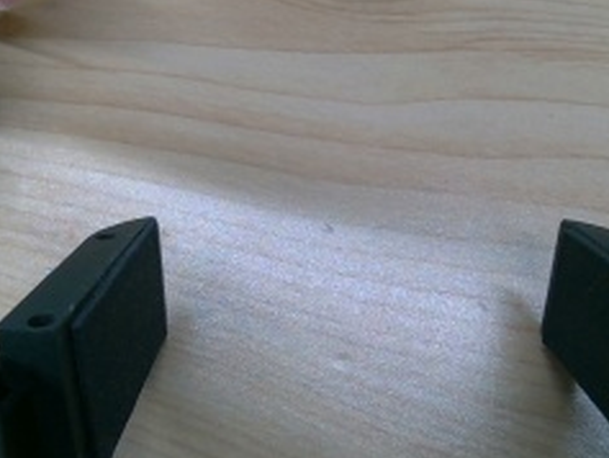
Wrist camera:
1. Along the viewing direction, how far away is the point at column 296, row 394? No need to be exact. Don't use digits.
ninety-seven millimetres
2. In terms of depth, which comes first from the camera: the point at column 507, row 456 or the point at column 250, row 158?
the point at column 507, row 456
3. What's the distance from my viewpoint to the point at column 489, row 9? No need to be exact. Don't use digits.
one hundred forty-five millimetres
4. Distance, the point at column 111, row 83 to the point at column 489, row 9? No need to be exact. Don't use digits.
ninety-seven millimetres
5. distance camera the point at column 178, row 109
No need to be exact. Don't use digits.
one hundred twenty-nine millimetres
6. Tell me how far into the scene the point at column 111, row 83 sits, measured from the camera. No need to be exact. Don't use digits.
one hundred thirty-three millimetres
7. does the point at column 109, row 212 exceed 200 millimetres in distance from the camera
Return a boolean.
false
